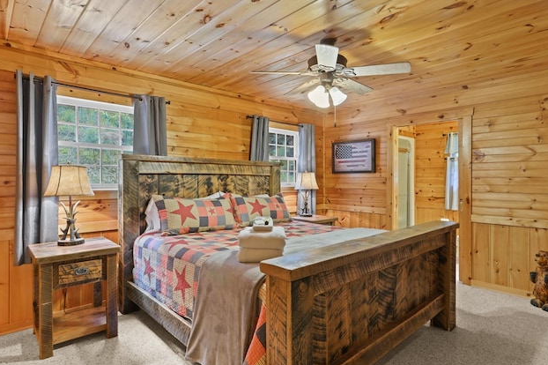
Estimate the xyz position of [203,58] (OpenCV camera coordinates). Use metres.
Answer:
(-0.67, -1.18, 3.12)

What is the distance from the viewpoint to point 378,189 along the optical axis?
4.80 m

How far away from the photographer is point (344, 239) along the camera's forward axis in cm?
264

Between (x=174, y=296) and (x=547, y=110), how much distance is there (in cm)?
399

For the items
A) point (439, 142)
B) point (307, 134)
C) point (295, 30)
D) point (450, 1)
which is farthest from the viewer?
point (439, 142)

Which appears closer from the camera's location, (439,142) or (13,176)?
(13,176)

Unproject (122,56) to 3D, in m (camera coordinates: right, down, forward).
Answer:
(-1.43, -1.18, 3.07)

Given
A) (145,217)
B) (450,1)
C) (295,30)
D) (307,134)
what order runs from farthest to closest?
(307,134)
(145,217)
(295,30)
(450,1)

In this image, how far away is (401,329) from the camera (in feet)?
6.73

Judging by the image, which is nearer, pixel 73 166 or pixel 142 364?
pixel 142 364

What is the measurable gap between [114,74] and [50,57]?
1.79 ft

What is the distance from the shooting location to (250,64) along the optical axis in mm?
3292

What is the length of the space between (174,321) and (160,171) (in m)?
1.59

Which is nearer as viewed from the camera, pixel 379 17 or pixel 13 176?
pixel 379 17

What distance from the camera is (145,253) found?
279 centimetres

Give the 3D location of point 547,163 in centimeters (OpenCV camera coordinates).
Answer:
(282, -20, 334)

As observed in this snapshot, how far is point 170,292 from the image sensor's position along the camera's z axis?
7.78 ft

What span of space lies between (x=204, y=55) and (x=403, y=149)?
4.50 m

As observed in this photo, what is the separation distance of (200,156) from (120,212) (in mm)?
1180

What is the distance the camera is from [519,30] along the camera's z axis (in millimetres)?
2473

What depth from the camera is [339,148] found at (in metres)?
5.24

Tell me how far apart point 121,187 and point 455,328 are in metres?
3.19

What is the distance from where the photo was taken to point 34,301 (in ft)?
8.36
